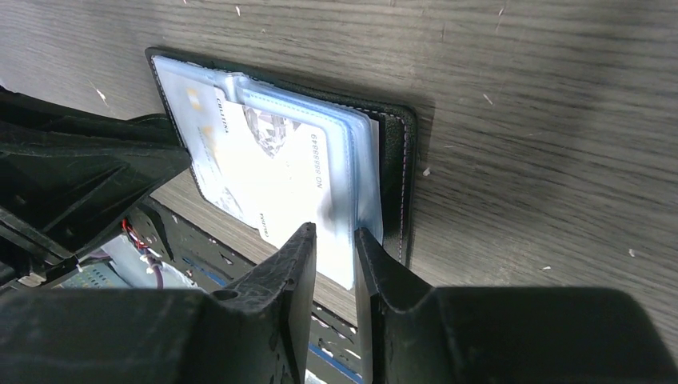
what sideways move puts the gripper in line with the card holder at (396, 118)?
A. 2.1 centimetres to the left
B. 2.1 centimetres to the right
B. 2.1 centimetres to the right
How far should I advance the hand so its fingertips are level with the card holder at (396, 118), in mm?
7 millimetres
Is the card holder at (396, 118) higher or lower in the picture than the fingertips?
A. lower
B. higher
B. higher
